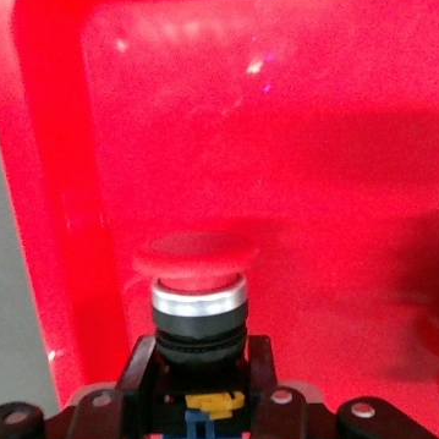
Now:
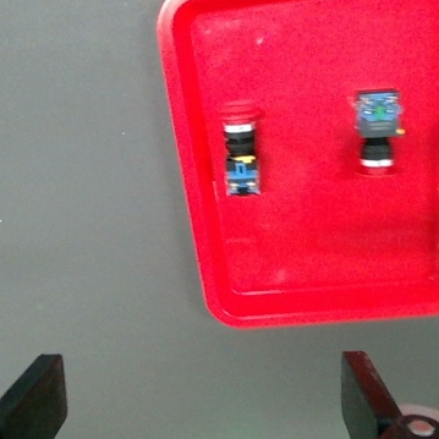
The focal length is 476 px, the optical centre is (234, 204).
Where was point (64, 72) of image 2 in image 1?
out of view
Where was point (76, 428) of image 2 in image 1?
out of view
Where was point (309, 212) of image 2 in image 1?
hidden
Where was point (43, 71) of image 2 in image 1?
out of view
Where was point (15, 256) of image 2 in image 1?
out of view
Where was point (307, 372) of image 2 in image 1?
out of view
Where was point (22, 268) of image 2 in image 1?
out of view
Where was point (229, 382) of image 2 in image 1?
out of view
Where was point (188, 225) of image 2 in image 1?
hidden
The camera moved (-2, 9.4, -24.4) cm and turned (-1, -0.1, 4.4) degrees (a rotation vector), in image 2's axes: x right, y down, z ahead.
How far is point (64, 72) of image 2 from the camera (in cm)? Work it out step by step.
Match in image 1: out of view, so can't triangulate
Depth ≈ 43.9 cm
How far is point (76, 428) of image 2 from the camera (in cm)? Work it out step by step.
Match in image 1: out of view, so can't triangulate
Depth ≈ 59.8 cm
